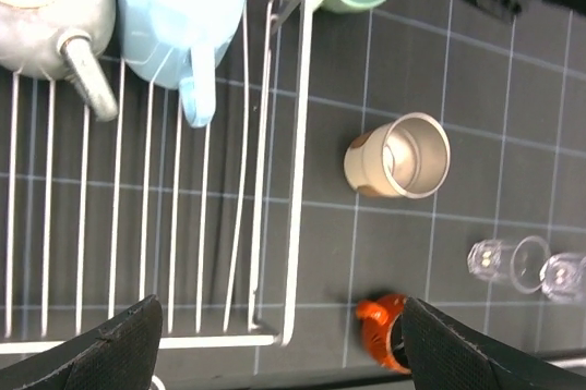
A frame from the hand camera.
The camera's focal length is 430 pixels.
Is the blue mug near <177, 33> on the gripper's right or left side? Left
Determine the axial distance between the fingertips and the blue mug near <177, 33>. No need to be exact. Don't use digits. Seven inches
